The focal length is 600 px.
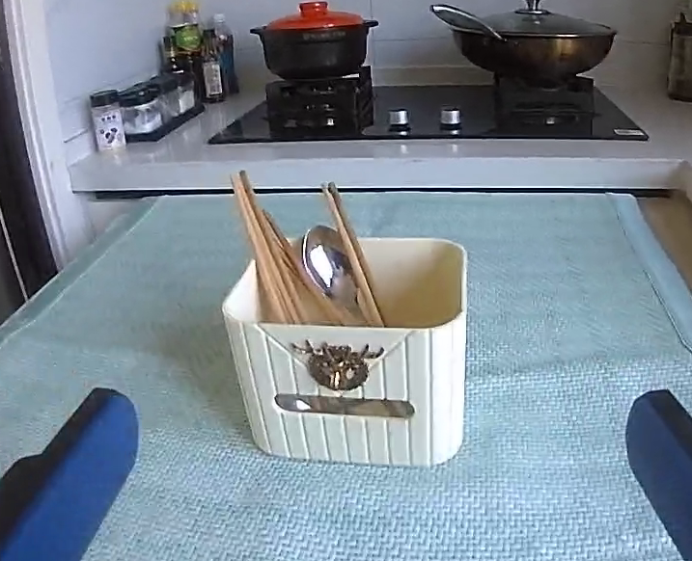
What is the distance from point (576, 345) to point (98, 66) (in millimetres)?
995

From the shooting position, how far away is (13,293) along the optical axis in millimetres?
1075

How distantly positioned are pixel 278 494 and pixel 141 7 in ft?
3.771

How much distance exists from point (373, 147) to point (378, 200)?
0.372 feet

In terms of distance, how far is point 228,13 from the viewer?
53.23 inches

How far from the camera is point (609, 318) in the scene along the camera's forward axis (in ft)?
1.831

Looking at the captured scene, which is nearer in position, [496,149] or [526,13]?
[496,149]

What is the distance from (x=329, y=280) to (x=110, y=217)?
28.23 inches

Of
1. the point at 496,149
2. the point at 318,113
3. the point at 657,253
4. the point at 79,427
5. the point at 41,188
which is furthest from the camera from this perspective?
the point at 318,113

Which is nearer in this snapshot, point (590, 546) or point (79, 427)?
point (79, 427)

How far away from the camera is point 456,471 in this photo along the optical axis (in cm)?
41.3

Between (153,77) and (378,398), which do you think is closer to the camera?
(378,398)

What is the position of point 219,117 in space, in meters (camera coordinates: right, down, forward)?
(-0.269, -0.339, 1.196)

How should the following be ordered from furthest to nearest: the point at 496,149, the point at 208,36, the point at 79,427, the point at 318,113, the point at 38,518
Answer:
1. the point at 208,36
2. the point at 318,113
3. the point at 496,149
4. the point at 79,427
5. the point at 38,518

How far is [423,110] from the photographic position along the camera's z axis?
1.092 m

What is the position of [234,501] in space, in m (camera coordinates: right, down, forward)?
(-0.082, 0.162, 0.405)

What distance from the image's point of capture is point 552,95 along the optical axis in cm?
99.0

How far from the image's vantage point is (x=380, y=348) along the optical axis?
36.9cm

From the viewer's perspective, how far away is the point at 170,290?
2.250ft

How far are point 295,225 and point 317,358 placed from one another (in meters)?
0.454

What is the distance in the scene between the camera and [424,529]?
1.214 feet

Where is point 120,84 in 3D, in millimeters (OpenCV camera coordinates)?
(-476, -396, 1123)

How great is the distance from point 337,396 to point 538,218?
49.2 centimetres
